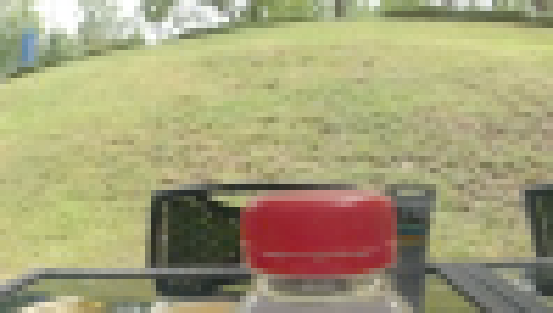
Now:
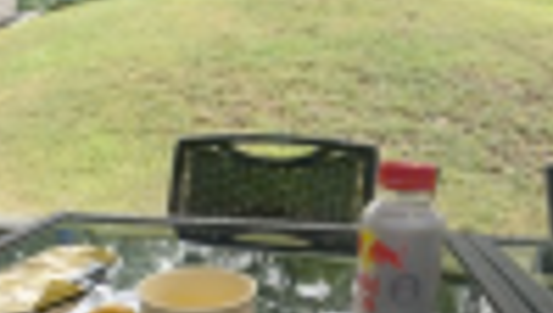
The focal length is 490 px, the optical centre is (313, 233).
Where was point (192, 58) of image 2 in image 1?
[154, 120]
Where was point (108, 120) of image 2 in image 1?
[75, 185]
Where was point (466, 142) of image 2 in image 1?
[433, 183]
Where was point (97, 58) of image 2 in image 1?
[60, 124]
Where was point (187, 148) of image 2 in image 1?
[163, 200]
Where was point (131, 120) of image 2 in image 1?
[97, 185]
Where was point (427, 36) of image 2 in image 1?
[385, 82]
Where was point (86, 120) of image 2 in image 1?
[53, 186]
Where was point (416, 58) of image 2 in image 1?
[375, 105]
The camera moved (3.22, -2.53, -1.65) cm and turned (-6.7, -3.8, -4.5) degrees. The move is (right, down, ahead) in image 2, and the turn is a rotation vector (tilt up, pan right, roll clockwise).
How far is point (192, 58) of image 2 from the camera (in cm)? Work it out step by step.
Match in image 1: (154, 120)
Lens distortion: too large to triangulate
Estimated depth ≈ 395.3 cm
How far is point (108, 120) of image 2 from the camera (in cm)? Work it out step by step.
Match in image 1: (75, 185)
Lens distortion: too large to triangulate
Estimated depth ≈ 366.1 cm
